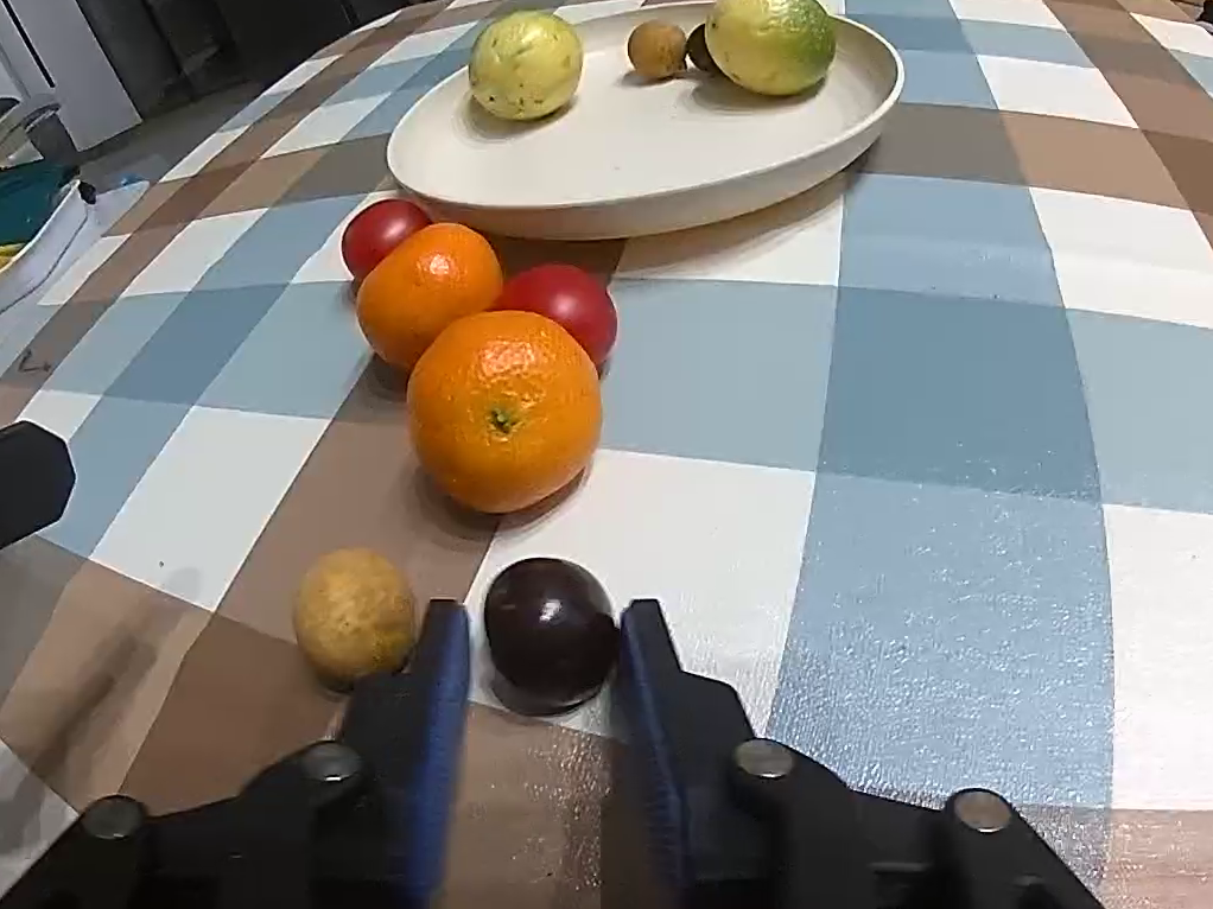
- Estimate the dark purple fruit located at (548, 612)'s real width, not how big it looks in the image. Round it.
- 2 centimeters
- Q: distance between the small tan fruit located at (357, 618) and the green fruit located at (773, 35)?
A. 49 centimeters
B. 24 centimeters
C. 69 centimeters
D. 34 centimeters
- B
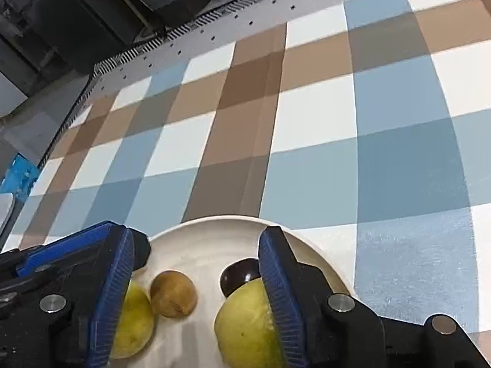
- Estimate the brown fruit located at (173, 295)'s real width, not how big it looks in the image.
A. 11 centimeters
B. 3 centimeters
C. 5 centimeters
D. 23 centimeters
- B
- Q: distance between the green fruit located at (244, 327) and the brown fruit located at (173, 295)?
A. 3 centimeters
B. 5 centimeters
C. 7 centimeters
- C
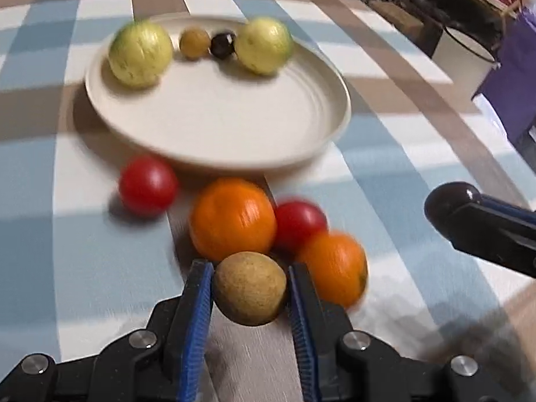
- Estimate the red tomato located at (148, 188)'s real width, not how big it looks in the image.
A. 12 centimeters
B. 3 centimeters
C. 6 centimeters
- B
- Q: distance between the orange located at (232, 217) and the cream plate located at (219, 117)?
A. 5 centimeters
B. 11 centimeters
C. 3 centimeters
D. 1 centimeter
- B
